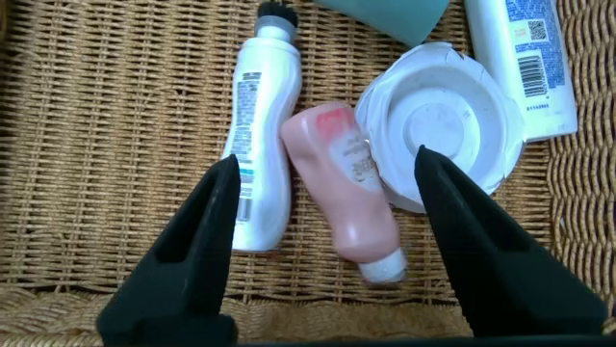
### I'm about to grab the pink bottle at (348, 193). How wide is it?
38 mm

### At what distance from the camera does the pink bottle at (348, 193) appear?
173 mm

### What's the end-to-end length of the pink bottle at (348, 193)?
109 mm

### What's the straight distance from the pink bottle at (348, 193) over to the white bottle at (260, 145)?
56 mm

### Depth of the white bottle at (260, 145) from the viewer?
175 mm

